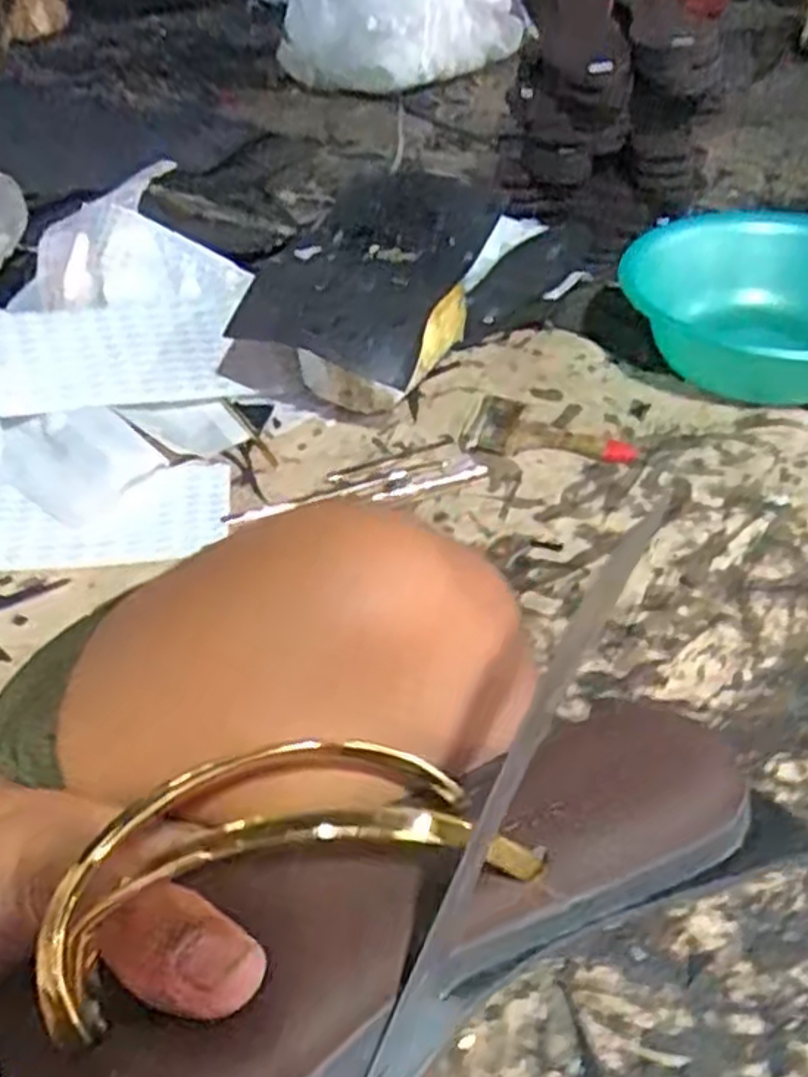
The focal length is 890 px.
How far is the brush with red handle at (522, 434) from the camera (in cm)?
87.1
